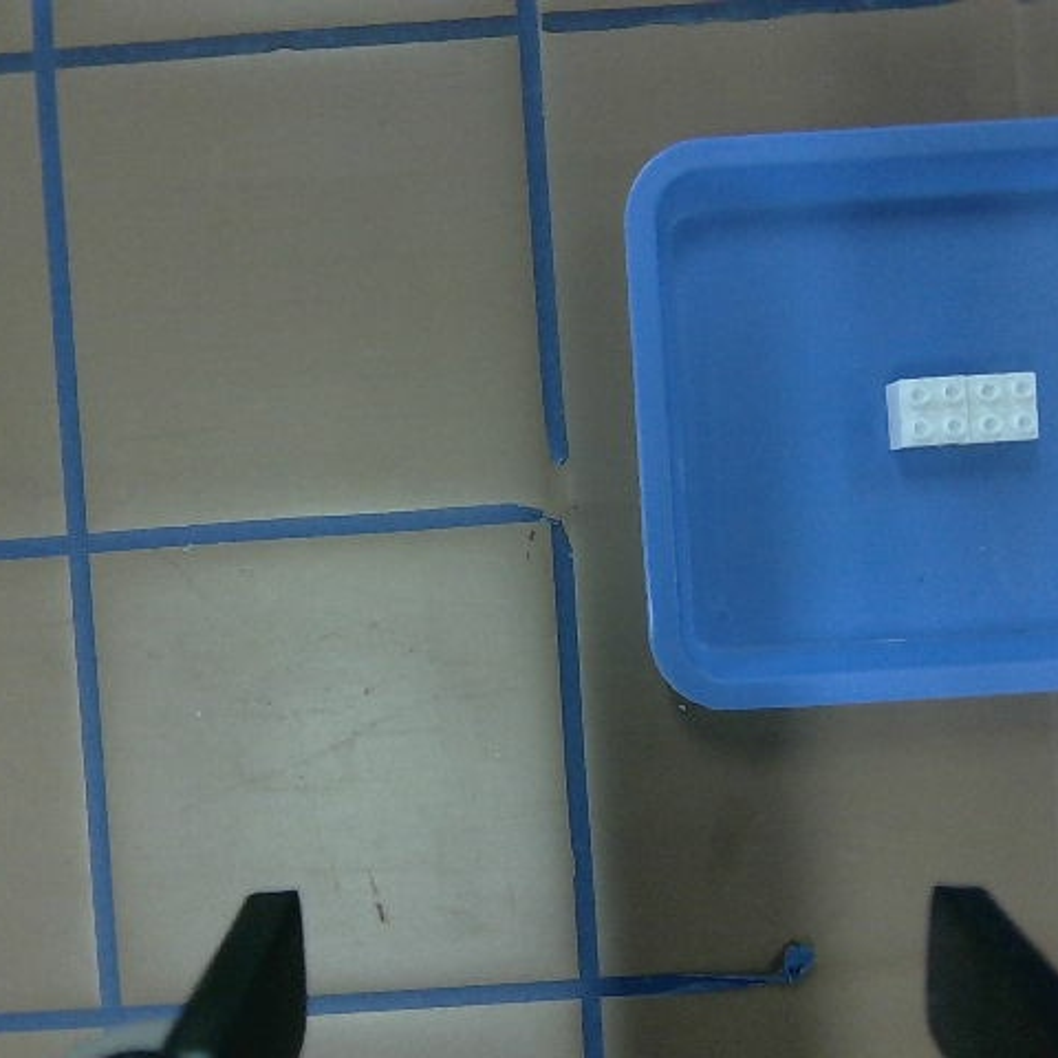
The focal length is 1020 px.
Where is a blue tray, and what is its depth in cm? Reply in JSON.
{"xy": [812, 270], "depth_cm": 50.2}
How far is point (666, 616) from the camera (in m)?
0.474
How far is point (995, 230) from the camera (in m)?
0.501
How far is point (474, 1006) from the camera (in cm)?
51.5
